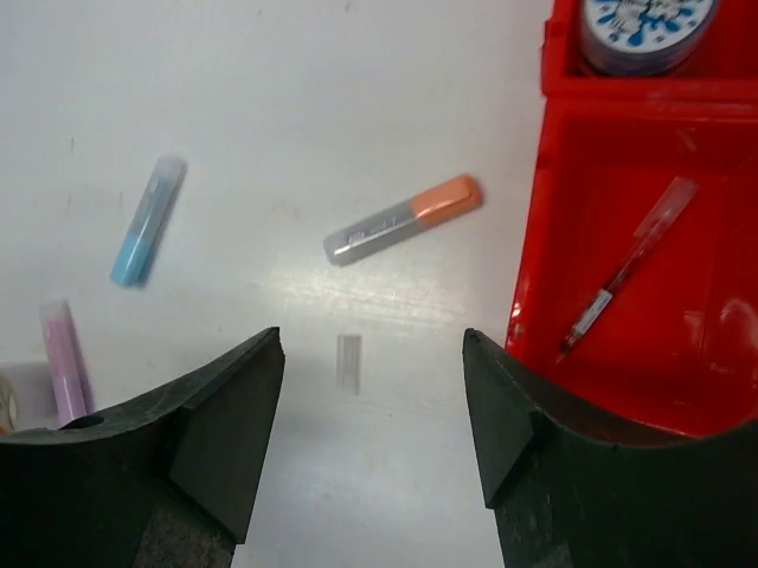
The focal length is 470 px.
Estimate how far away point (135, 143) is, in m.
0.421
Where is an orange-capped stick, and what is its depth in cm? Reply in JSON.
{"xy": [454, 198], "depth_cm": 31.2}
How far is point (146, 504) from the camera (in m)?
0.067
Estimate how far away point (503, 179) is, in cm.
32.0
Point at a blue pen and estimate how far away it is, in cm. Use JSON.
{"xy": [135, 253], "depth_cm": 39.3}
